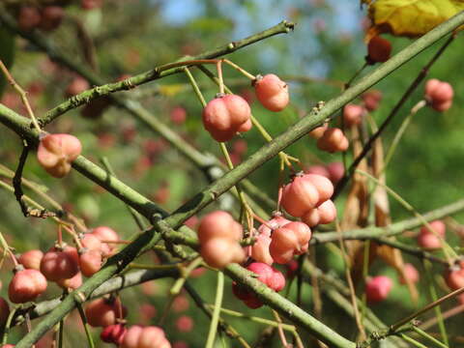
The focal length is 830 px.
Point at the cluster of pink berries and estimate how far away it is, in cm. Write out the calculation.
Pixel: (60, 265)
Edges: (9, 290), (118, 238)
Size in the image = √((118 − 9)² + (290 − 238)²) = 121 px
Actual size ≈ 3.2 cm
Distance from the camera = focal length × actual size / size in the image = 830 × 3.2 / 121 = 22.0 cm
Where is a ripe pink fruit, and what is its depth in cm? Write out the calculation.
Pixel: (226, 117)
Edges: (205, 128), (248, 105)
Size in the image = √((248 − 205)² + (128 − 105)²) = 49 px
Actual size ≈ 1.2 cm
Distance from the camera = focal length × actual size / size in the image = 830 × 1.2 / 49 = 20.3 cm
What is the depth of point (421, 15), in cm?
25.4
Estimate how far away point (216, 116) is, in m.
0.20
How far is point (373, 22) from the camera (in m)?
0.26
